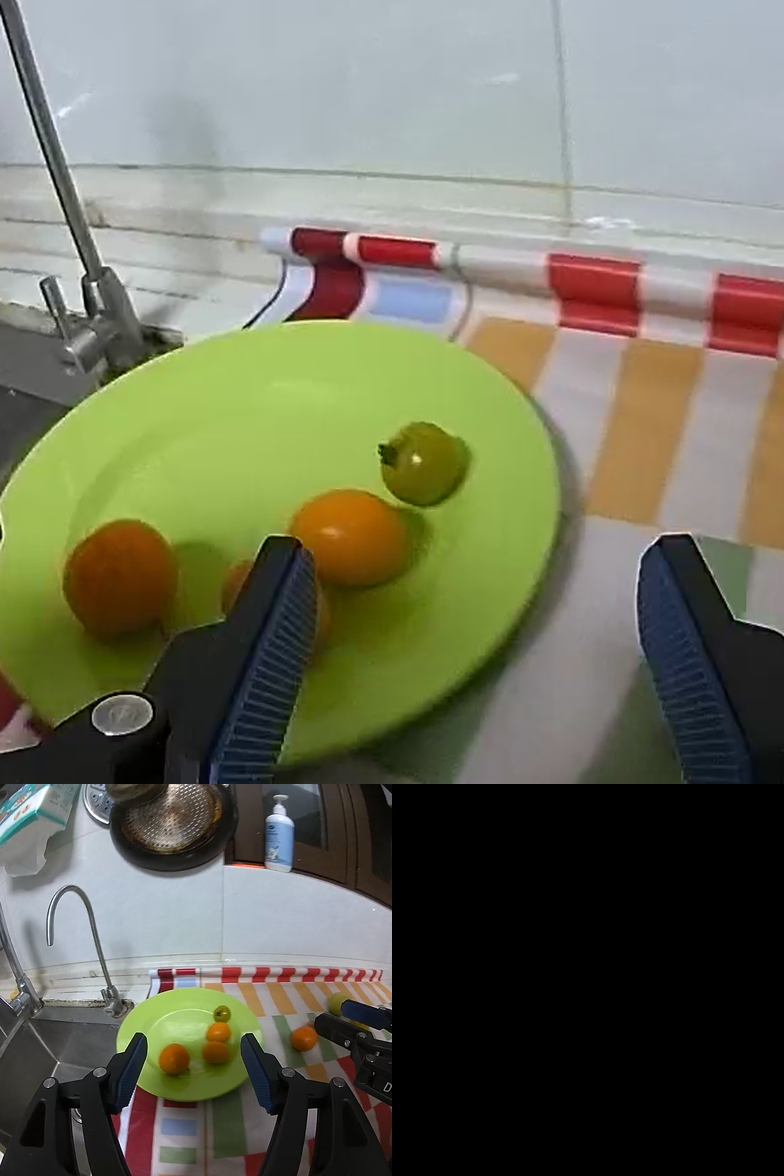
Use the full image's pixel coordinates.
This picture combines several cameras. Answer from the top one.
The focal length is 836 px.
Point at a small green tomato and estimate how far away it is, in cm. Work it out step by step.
Position in the image: (425, 459)
Opposite edges: (397, 433), (451, 495)
Apparent size = sqrt((451 - 397)**2 + (495 - 433)**2) = 82 px
Physical size ~ 2.9 cm
Depth = focal length * physical size / apparent size = 836 * 2.9 / 82 = 29.6 cm
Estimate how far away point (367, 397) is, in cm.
34.6
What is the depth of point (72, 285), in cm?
48.9
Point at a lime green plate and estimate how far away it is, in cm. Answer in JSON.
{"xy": [490, 486], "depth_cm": 29.2}
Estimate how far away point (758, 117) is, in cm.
32.2
